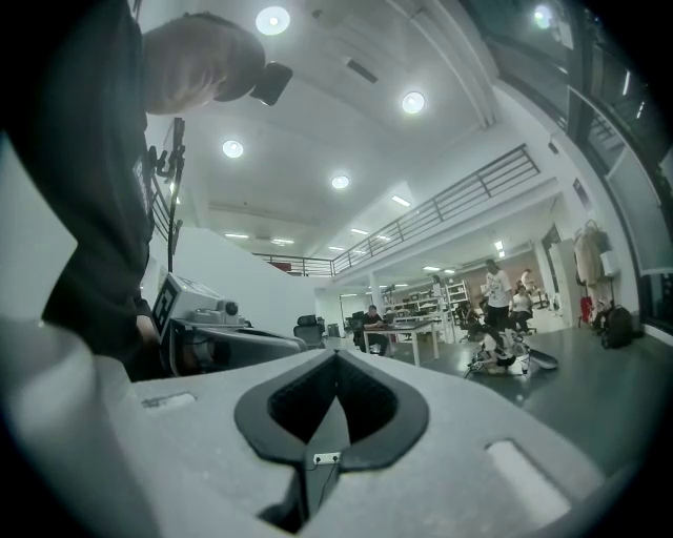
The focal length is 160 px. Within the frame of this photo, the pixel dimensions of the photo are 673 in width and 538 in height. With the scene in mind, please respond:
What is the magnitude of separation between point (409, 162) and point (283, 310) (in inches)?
225.44

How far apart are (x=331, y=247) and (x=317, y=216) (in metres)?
3.111

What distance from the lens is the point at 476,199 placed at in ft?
8.755

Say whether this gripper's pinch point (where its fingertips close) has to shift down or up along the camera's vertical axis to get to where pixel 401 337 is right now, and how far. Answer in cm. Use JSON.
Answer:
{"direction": "down", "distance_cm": 217.2}

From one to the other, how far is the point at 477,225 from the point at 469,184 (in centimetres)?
104.2

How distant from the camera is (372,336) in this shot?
10.322 feet

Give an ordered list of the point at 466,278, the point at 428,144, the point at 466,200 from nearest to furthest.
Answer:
the point at 466,200
the point at 428,144
the point at 466,278

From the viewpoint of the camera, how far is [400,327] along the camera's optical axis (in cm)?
246.3

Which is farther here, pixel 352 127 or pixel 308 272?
pixel 308 272

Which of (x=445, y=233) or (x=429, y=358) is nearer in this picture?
(x=429, y=358)

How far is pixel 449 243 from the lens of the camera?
3.279 meters

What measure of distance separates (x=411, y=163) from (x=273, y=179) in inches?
173.21

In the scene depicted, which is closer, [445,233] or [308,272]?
[445,233]

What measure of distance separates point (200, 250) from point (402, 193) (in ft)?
22.437

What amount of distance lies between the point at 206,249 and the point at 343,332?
6240mm

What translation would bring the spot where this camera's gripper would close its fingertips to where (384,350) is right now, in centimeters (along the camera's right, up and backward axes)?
(92.8, -158.3, -292.5)

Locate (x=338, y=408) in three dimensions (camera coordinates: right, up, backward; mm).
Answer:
(-19, -1563, -1486)

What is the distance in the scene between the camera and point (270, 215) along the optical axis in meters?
6.328

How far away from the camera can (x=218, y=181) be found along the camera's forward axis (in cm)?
407.2

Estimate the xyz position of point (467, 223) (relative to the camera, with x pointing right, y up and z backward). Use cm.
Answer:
(269.5, 102.1, -275.7)

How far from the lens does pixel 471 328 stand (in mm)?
3129

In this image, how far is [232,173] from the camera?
3.978 m

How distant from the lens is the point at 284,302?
4.095m

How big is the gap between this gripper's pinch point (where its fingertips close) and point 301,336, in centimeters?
247.8

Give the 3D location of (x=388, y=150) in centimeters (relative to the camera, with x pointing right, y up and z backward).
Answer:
(140.6, 348.8, -383.8)

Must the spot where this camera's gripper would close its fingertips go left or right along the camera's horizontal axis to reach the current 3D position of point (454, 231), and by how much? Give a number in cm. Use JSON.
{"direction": "right", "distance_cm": 253.8}

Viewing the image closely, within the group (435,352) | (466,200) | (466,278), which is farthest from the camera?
(466,278)
